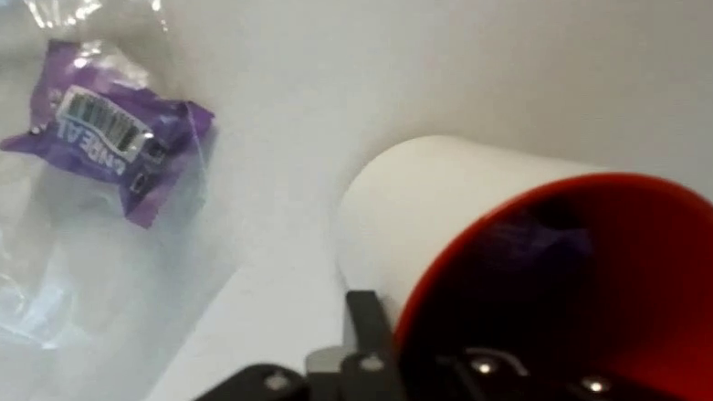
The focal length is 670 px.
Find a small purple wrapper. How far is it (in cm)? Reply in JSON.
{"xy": [119, 135], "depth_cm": 23.2}
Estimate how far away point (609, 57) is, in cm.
23.4
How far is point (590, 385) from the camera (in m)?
0.12
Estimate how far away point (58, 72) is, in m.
0.23
